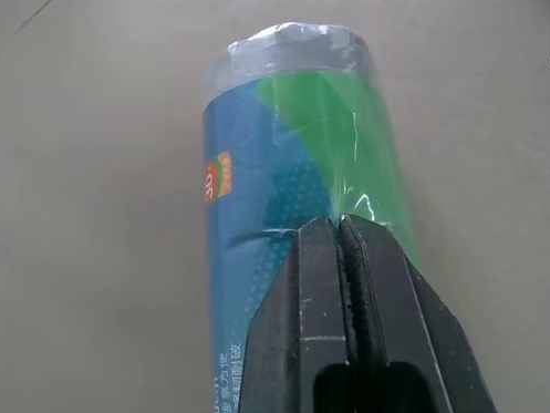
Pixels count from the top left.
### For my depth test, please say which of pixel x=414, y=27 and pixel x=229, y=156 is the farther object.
pixel x=414, y=27

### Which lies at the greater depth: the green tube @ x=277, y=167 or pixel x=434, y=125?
pixel x=434, y=125

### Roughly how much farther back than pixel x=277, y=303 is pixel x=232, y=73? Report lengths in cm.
approximately 6 centimeters

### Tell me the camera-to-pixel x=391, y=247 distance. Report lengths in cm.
approximately 8 centimeters

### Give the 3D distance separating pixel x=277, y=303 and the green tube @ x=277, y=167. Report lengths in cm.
approximately 5 centimeters

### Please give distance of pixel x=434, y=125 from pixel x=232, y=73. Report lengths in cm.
approximately 6 centimeters

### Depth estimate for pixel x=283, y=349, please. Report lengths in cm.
approximately 6 centimeters

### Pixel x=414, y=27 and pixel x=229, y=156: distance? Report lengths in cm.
approximately 8 centimeters

